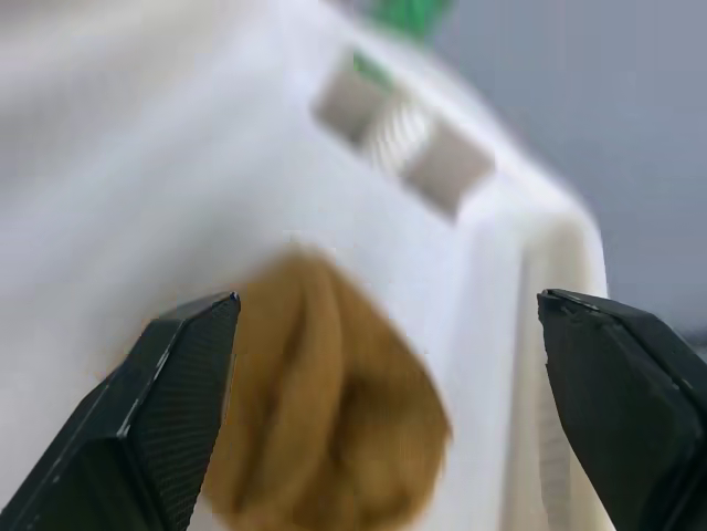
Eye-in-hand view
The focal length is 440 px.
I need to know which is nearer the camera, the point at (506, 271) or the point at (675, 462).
The point at (675, 462).
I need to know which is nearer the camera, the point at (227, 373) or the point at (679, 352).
The point at (679, 352).
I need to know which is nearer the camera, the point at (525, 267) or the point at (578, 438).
The point at (578, 438).
